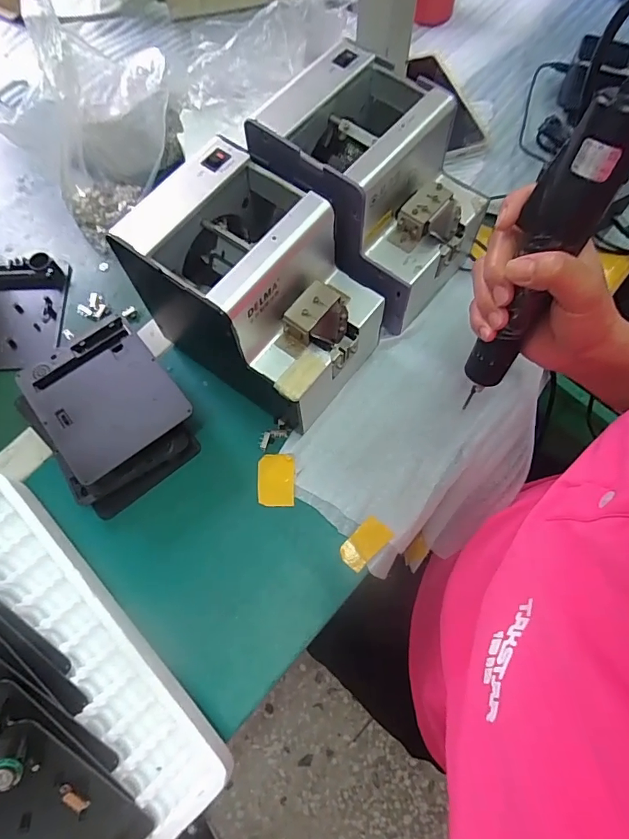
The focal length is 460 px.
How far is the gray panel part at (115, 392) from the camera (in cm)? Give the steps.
Opposite edges: (43, 440), (157, 360)
True size ≈ 12.4 cm
Size in pixels = √((157 - 43)² + (440 - 360)²) = 139 px
Distance = focal length · true size / size in pixels = 460 · 12.4 / 139 = 41.0 cm
